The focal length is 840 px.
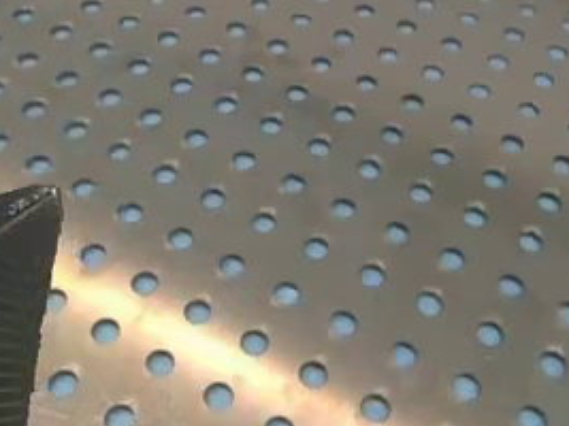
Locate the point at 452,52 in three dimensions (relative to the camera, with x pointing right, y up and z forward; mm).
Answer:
(61, 59, 306)

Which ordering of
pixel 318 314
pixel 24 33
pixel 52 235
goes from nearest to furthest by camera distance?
pixel 52 235, pixel 318 314, pixel 24 33

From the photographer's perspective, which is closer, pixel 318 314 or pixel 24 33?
pixel 318 314

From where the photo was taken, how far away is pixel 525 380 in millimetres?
225

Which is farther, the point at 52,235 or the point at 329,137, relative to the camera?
the point at 329,137

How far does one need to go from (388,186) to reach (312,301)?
49mm

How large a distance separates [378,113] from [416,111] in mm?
13

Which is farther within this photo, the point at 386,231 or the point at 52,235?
the point at 386,231

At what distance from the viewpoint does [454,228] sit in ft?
0.83

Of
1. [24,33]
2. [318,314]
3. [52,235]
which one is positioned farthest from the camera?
[24,33]

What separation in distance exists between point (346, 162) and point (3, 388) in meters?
0.19

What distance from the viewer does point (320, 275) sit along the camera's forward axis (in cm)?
23.9

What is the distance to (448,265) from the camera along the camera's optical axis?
24.8 cm

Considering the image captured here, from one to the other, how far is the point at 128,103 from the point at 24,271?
0.620ft

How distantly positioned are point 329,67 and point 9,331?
22.2cm

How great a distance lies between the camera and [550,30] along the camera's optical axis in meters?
0.32

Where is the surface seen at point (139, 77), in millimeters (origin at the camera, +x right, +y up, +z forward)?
(-49, 46, 281)

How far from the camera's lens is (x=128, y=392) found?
0.694 ft

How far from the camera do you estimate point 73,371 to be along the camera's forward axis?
0.21 meters

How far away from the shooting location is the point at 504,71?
0.30m

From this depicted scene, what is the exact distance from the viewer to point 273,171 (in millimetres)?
261

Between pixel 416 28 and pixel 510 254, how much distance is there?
4.00 inches

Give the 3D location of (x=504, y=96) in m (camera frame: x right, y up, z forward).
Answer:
(0.075, 0.041, 0.292)
